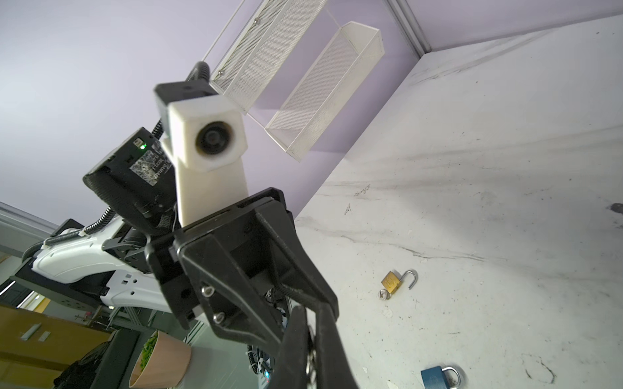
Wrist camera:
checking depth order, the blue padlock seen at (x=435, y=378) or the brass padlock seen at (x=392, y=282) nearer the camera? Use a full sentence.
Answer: Of the blue padlock seen at (x=435, y=378) and the brass padlock seen at (x=392, y=282), the one in front from the camera's view is the blue padlock.
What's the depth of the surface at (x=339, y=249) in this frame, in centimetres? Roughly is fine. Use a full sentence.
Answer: In camera coordinates, the surface at (x=339, y=249) has a depth of 50cm.
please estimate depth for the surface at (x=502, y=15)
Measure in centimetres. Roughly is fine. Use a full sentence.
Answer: By my estimate, the surface at (x=502, y=15) is 46cm from the camera.
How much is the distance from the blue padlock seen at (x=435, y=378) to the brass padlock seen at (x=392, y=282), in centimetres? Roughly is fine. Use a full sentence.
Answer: The distance from the blue padlock seen at (x=435, y=378) to the brass padlock seen at (x=392, y=282) is 12cm.
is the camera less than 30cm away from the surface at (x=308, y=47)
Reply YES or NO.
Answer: NO
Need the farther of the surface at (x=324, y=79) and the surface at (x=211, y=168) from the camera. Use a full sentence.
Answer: Between the surface at (x=211, y=168) and the surface at (x=324, y=79), the one that lies farther from the camera is the surface at (x=324, y=79).
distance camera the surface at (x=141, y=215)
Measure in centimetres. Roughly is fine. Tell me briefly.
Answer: The surface at (x=141, y=215) is at a depth of 19cm.
